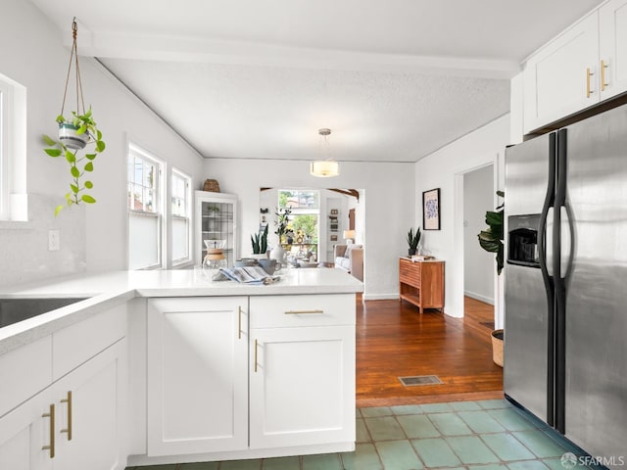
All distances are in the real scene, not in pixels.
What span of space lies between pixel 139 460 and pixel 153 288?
828 millimetres

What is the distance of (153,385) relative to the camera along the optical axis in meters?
1.56

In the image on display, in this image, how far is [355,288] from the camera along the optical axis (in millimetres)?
1618

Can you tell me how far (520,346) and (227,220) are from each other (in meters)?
4.31

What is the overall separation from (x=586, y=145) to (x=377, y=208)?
4.20 meters

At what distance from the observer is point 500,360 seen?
286 centimetres

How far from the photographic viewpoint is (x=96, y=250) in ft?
7.77

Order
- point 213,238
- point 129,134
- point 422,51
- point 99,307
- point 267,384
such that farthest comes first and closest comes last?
point 213,238 > point 129,134 > point 422,51 > point 267,384 > point 99,307

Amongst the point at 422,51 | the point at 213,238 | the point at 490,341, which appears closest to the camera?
the point at 422,51

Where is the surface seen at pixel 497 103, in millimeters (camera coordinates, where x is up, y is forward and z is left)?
(1246, 3221, -1737)

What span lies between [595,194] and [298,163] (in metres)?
4.51

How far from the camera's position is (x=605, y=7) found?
1.75m

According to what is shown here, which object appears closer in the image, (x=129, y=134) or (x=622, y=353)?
(x=622, y=353)

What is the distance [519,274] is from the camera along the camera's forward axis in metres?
2.02

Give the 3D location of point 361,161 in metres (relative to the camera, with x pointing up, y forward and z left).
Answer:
(1.24, 5.73, -0.80)

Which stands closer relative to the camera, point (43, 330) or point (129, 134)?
point (43, 330)

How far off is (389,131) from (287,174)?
6.72 ft

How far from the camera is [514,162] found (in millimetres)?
2041

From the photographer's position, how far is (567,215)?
5.48ft

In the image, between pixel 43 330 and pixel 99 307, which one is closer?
pixel 43 330

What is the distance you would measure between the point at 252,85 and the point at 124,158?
1.20 meters

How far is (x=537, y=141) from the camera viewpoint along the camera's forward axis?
6.14 feet

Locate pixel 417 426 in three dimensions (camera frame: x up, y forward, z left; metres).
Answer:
(-1.12, 1.99, -0.61)
